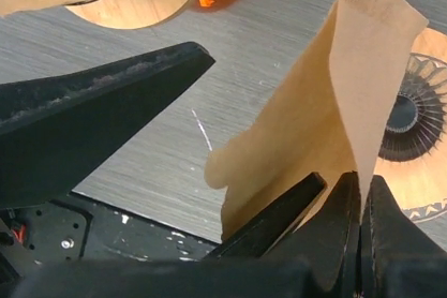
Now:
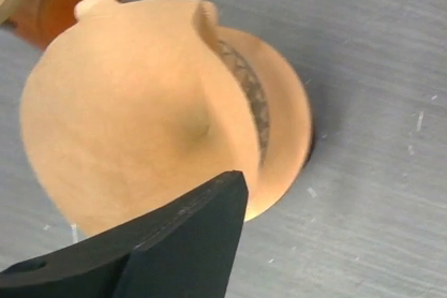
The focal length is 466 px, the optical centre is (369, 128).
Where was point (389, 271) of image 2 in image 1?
out of view
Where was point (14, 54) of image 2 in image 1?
hidden
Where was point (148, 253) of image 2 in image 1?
on the gripper
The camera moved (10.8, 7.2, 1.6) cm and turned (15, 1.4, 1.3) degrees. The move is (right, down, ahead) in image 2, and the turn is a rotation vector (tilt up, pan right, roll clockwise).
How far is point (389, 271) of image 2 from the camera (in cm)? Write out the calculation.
Same point in image 1: out of view, so can't triangulate
Depth by eye ≈ 40.7 cm
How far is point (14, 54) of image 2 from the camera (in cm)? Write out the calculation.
Same point in image 1: hidden, so can't triangulate
Depth by eye ≈ 42.5 cm
